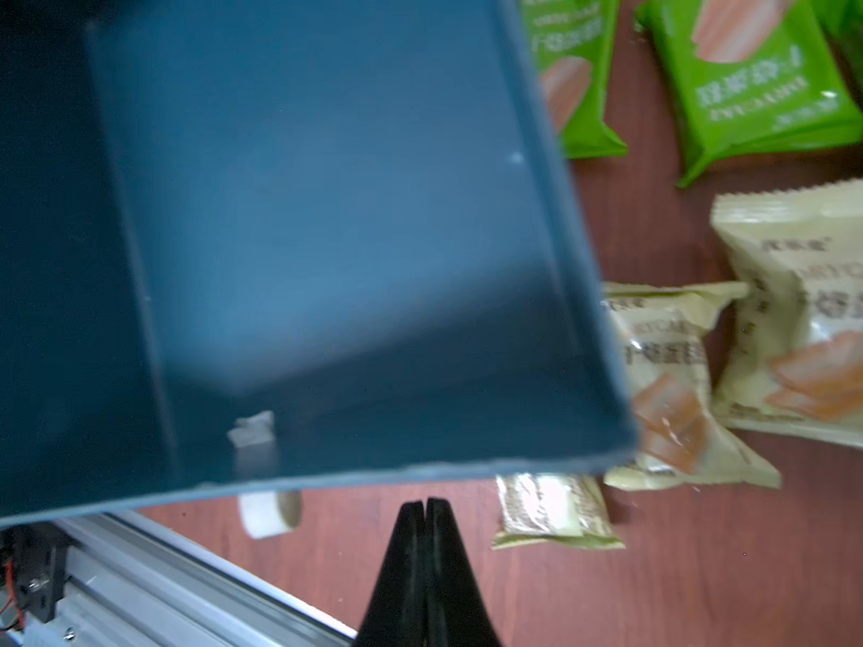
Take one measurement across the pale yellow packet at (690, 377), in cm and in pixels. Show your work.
Real size ≈ 6.4 cm
Edge pixels: (690, 286), (692, 483)
Apparent size = √((692 - 690)² + (483 - 286)²) = 197 px
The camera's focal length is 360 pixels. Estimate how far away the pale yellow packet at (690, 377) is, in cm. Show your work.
Distance from the camera = focal length · real size / apparent size = 360 · 6.4 / 197 = 11.7 cm
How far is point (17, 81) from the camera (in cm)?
13.7
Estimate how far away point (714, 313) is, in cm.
11.9
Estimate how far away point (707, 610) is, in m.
0.14
